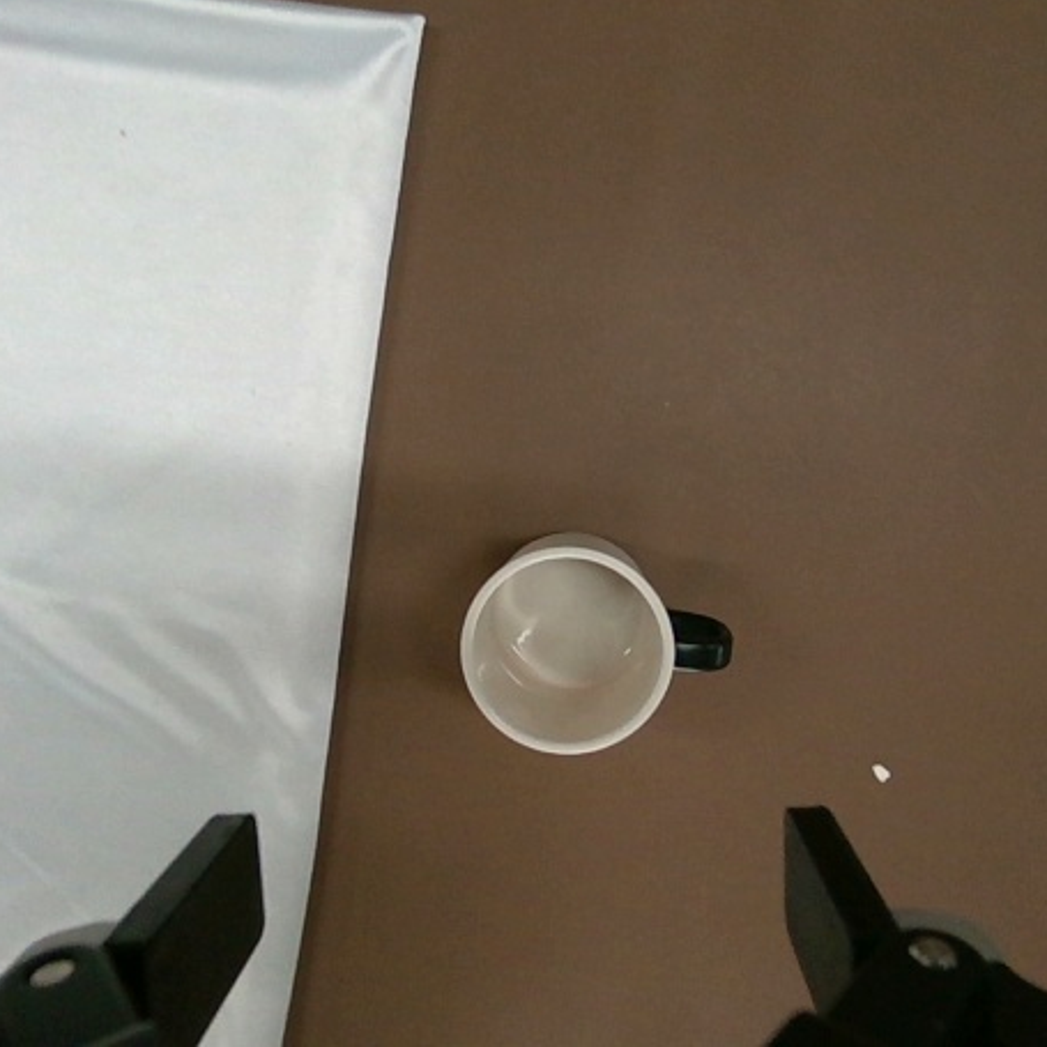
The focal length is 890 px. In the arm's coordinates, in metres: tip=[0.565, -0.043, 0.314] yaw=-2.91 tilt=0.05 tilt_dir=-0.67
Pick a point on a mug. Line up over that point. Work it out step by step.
Mug: at (574, 645)
Spot straight below the gripper: (574, 564)
Error right in the picture ≈ -0.001 m
Error up in the picture ≈ -0.045 m
Picture right, in the arm's axes = (cos(yaw), sin(yaw)) = (cos(-2.91), sin(-2.91)) = (-0.973, -0.230)
Picture up, in the arm's axes = (-sin(yaw), cos(yaw)) = (0.230, -0.973)
Move = error right · picture right + error up · picture up = -0.001 · (-0.973, -0.230) + (-0.045) · (0.230, -0.973) = (-0.009, 0.044) m
Target = tip + move = (0.565, -0.043) + (-0.009, 0.044) = (0.556, 0.001) m
Distance to move = √((-0.009)² + 0.044²) = 0.045 m
Already lined up (within 0.02 m)? 0.045 ≥ 0.02, so no
